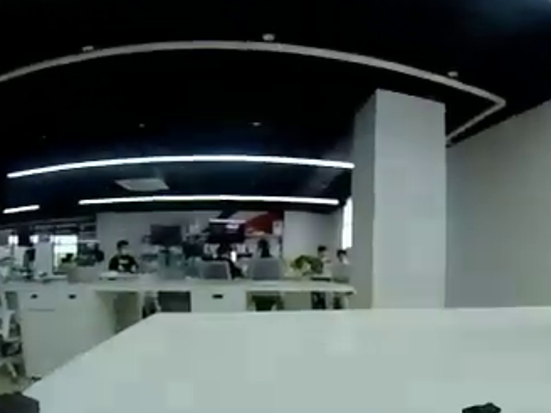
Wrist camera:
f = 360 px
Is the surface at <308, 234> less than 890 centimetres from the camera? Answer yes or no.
yes
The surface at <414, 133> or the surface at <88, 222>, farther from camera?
surface at <88, 222>
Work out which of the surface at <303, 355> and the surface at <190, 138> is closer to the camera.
surface at <303, 355>
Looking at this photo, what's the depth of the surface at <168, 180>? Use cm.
548
